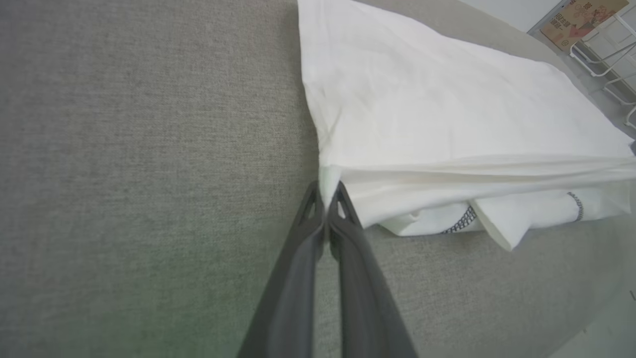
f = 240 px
Point (464, 334) sits 143 mm from the camera.
The estimated distance from point (170, 320) to point (133, 91) is 110 mm.
The camera depth at point (491, 314) is 155 mm.
The image puts point (204, 30) at a depth of 150 mm.
The estimated depth of point (169, 243) from the camera is 104 mm.
Between point (293, 123) and point (170, 320), the one lying at greater depth is point (293, 123).
The distance between the camera and point (133, 91) comes out to 120 mm.
